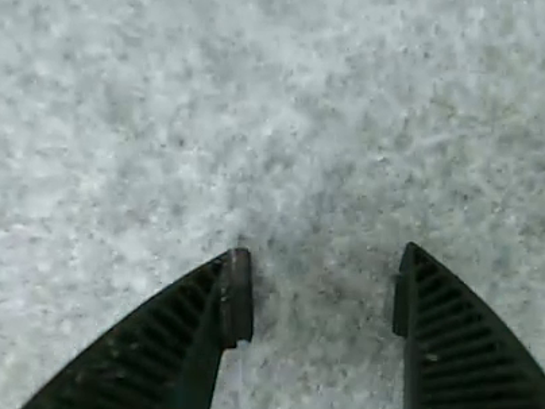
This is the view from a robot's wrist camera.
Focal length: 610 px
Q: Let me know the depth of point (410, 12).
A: 5.1 in
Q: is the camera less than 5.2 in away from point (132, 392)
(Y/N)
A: Y
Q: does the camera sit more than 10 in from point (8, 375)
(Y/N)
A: N
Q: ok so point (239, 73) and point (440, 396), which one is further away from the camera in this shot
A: point (239, 73)
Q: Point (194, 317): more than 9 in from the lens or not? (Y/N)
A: N
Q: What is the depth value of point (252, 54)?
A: 5.2 in
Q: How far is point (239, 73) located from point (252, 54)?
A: 0.2 in
